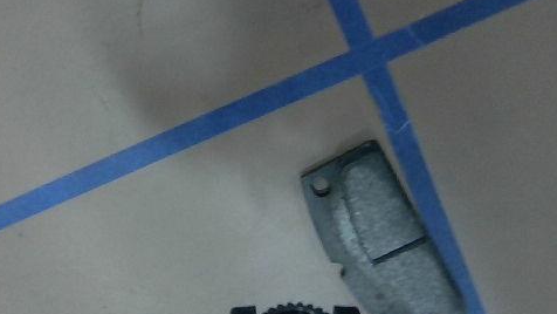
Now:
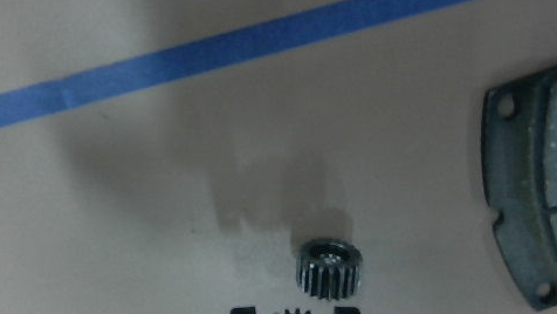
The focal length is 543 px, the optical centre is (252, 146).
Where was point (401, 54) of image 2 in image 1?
[225, 160]
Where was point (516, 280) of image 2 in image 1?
out of view
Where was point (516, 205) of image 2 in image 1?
[348, 260]
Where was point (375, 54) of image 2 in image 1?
[205, 163]
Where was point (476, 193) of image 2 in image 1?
[317, 253]
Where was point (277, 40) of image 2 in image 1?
[129, 165]
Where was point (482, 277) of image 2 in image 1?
out of view
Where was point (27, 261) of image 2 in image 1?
out of view
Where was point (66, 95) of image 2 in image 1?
out of view
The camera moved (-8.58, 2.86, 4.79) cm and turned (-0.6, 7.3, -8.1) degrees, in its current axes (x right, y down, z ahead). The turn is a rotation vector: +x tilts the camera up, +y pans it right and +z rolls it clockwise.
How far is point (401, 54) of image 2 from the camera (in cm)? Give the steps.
Match in image 1: (225, 160)
Lens distortion: small
Without the rotation = (225, 160) rotated by (0.6, -7.3, 8.1) degrees = (154, 146)
Parallax in x = 154 - 401 = -247 px
Pixels from centre = 154 - 252 = -98 px
Depth = (focal length * move right - pixels from centre * move ahead) / parallax = (543 * (-8.58) - (-98) * 4.79) / (-247) = (-4658.94 - (-469.42)) / (-247) = -4189.52 / (-247) = 17.0 cm
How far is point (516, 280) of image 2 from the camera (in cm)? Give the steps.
Match in image 1: out of view, so can't triangulate
Depth by eye ~ 19.6 cm
